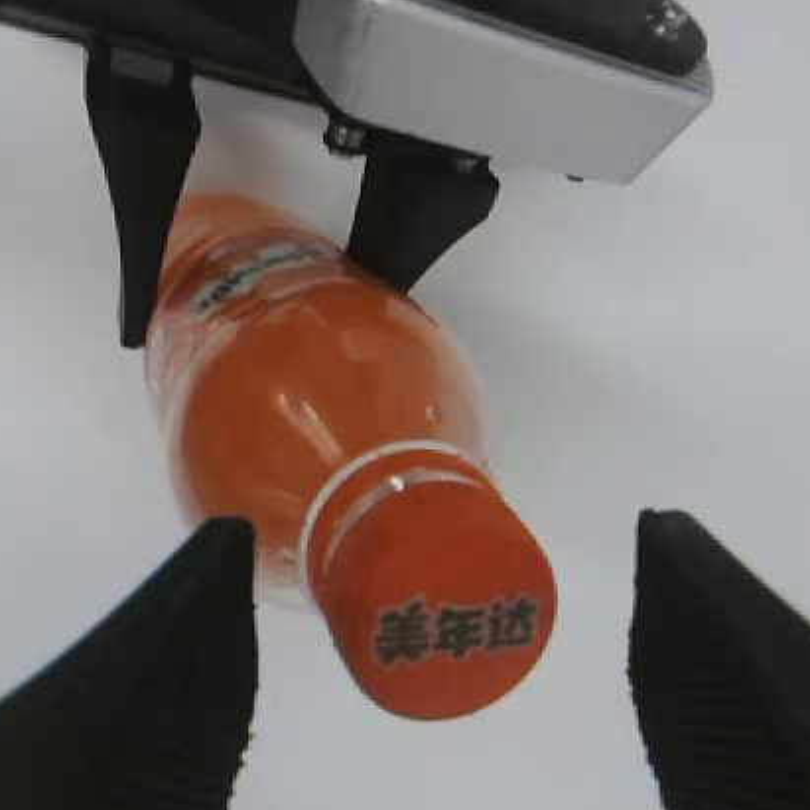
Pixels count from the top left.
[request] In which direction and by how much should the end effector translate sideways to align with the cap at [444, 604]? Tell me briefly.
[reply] About 0.001 m left.
